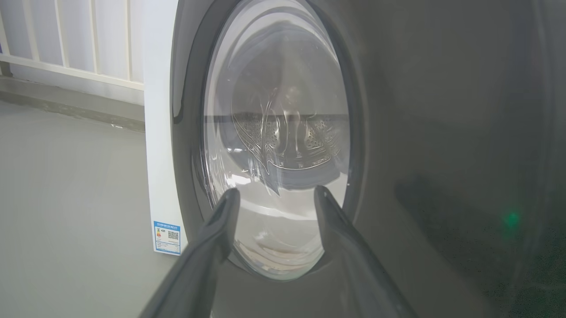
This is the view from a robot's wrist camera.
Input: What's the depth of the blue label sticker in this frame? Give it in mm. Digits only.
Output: 546
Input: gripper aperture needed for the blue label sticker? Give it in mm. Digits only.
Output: 71
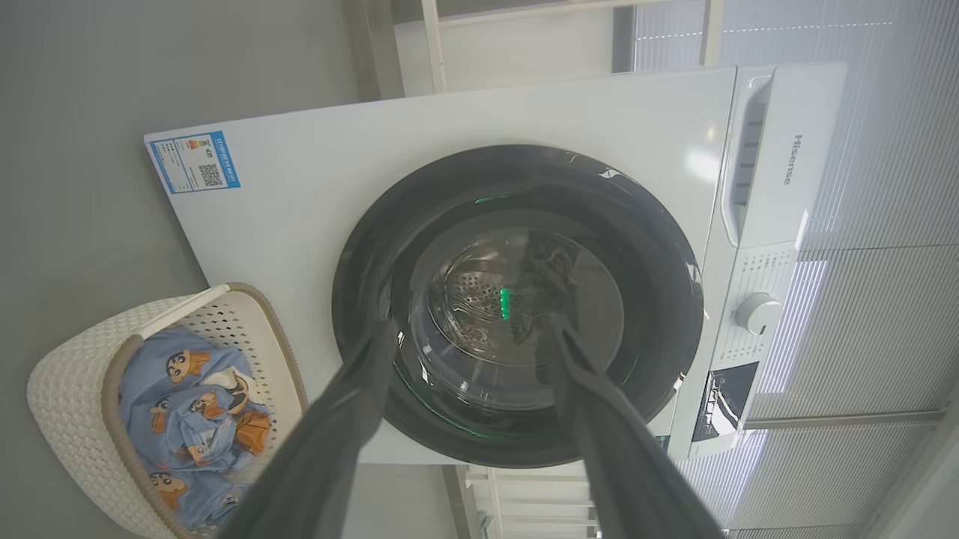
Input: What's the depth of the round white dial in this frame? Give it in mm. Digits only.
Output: 448
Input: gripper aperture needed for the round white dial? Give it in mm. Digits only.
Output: 53
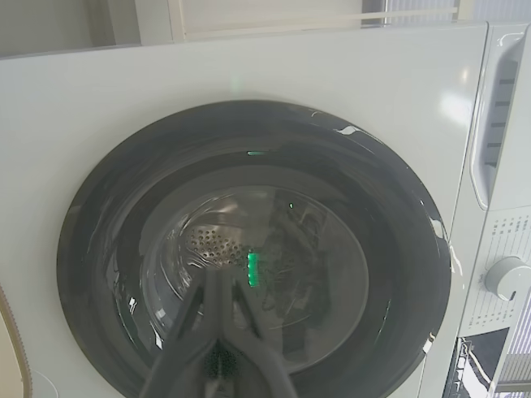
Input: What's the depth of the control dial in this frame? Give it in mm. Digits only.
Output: 461
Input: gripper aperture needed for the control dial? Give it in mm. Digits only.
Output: 51
